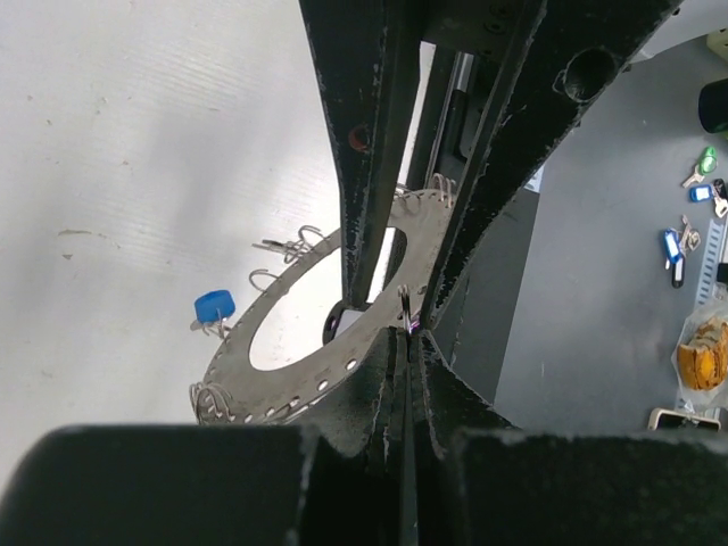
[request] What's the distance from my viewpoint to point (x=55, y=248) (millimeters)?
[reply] 339 millimeters
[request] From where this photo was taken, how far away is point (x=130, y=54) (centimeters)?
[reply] 35.1 centimeters
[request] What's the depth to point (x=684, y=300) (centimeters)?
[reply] 63.9 centimeters
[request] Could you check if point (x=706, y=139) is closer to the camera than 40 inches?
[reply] Yes
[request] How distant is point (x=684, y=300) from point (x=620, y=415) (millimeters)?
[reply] 190 millimeters
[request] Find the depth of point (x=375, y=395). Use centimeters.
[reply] 9.1 centimeters
